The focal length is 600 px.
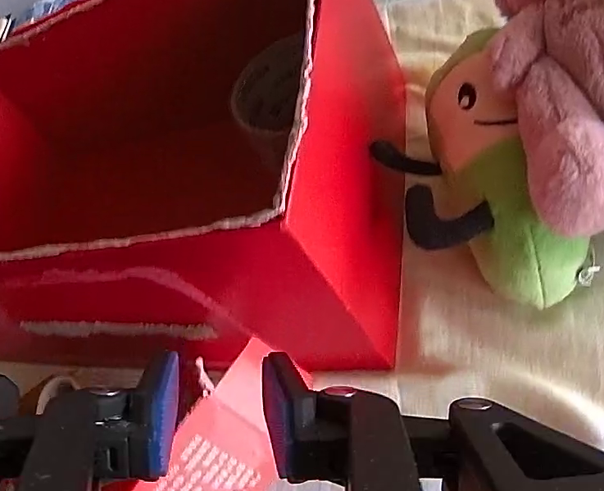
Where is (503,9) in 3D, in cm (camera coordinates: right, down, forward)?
(10.4, -11.5, 27.9)

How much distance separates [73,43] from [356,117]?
22.4cm

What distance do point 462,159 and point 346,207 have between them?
6.1cm

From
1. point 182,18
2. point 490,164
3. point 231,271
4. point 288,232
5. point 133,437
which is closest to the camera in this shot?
point 133,437

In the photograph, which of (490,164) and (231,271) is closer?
(231,271)

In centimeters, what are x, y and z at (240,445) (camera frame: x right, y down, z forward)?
(-2.2, 7.5, 22.1)

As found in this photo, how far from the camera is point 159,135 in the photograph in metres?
0.458

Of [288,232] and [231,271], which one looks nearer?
[288,232]

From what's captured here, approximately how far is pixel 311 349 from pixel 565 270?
11.8cm

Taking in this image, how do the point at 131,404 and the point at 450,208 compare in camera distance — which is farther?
the point at 450,208

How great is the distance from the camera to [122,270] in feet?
0.752

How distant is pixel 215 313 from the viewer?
25.2 centimetres

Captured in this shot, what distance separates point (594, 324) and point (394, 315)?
98 mm

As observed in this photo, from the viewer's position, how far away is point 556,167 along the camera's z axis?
0.197 m

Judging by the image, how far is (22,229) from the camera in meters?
0.446

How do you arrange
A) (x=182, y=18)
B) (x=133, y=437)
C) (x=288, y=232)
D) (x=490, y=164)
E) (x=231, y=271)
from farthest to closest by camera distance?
(x=182, y=18)
(x=490, y=164)
(x=231, y=271)
(x=288, y=232)
(x=133, y=437)

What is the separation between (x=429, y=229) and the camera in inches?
9.75

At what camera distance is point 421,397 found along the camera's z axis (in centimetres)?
27.4

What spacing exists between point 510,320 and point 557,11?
140mm

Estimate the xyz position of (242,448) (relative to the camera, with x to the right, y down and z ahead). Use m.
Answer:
(-0.021, 0.077, 0.222)

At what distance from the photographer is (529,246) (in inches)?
9.44

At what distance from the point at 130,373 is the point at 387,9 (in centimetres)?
31.2

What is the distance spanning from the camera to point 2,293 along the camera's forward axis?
271mm
